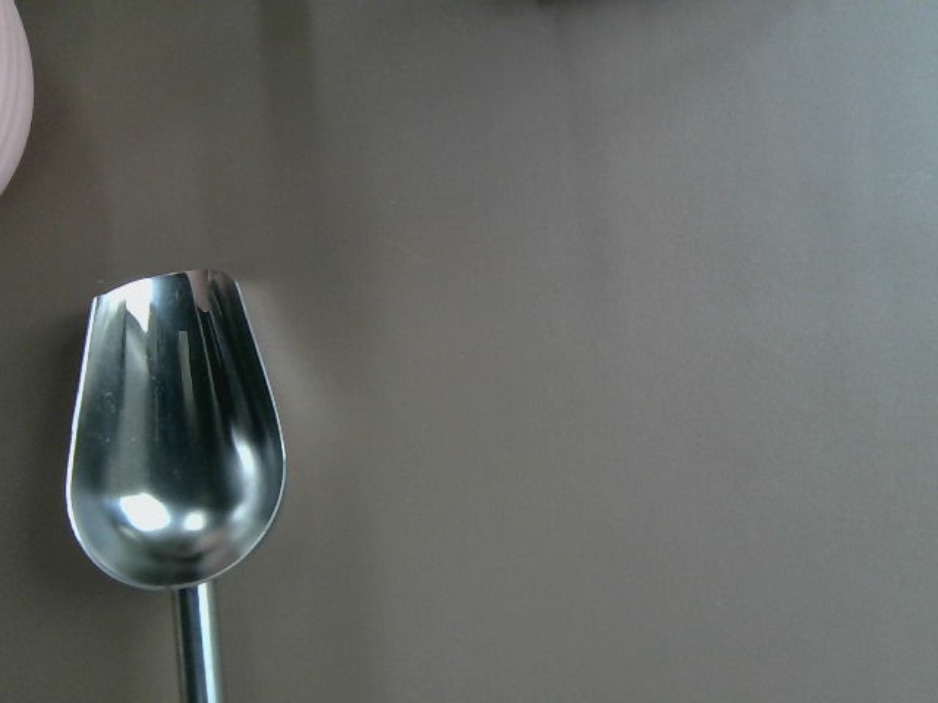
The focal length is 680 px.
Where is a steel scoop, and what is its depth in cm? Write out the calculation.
Location: (173, 456)
Endpoints: (66, 472), (282, 496)
Apparent size = sqrt((282 - 66)^2 + (496 - 472)^2) = 217 px
Real size ≈ 9.8 cm
Depth = focal length * real size / apparent size = 680 * 9.8 / 217 = 30.7 cm
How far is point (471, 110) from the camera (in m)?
0.34
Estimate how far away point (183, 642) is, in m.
0.29
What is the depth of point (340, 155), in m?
0.34
